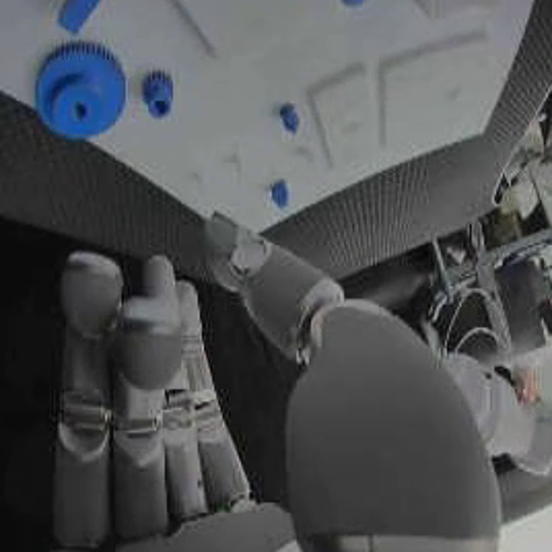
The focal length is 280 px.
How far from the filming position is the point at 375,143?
30.6 cm

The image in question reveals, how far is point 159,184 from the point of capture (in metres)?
0.264

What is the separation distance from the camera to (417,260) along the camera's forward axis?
1.486 m

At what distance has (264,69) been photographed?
0.647 ft

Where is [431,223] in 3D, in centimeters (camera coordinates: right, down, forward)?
(36.0, -11.0, 59.7)

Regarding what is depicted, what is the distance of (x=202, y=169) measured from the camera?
273mm

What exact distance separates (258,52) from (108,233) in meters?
0.235

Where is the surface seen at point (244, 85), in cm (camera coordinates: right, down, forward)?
(-2.3, -12.2, 20.5)

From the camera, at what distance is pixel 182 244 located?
0.387 metres

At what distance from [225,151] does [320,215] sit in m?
0.215

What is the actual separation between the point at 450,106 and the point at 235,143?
23.7 centimetres

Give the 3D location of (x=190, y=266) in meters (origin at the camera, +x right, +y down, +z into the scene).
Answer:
(-0.143, -0.015, 0.456)

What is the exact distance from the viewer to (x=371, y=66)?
21.6 cm

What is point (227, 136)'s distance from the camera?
24.7cm

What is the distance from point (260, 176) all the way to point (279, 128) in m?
0.062

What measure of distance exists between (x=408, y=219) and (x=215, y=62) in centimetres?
48.6

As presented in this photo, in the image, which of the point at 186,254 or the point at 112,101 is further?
the point at 186,254

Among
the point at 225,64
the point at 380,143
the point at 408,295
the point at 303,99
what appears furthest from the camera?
the point at 408,295

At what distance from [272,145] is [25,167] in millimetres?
228

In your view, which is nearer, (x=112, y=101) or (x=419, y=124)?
(x=112, y=101)

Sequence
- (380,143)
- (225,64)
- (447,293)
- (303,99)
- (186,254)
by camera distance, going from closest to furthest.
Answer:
(225,64)
(303,99)
(380,143)
(186,254)
(447,293)

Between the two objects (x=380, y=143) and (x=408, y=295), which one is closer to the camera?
(x=380, y=143)

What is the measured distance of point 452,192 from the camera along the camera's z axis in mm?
475
